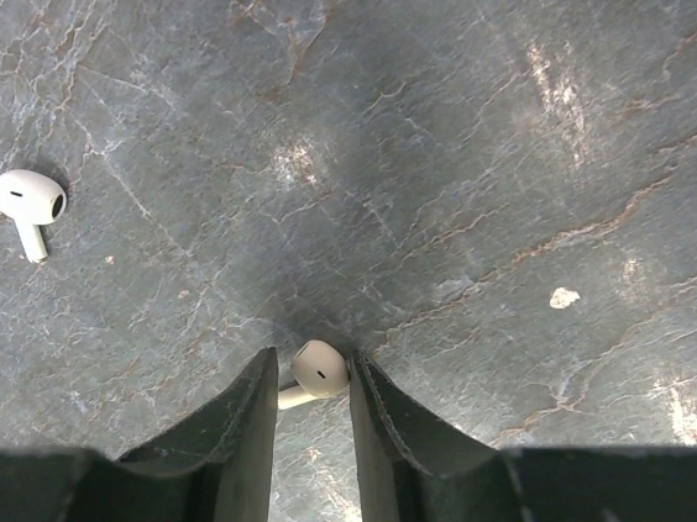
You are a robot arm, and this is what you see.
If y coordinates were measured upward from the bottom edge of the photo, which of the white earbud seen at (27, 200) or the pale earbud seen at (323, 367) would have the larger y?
The white earbud.
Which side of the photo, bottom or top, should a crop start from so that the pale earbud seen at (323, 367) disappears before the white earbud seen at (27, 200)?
Bottom.
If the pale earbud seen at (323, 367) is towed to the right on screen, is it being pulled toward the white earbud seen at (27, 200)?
No.
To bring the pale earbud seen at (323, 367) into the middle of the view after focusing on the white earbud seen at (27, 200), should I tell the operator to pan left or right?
Right.
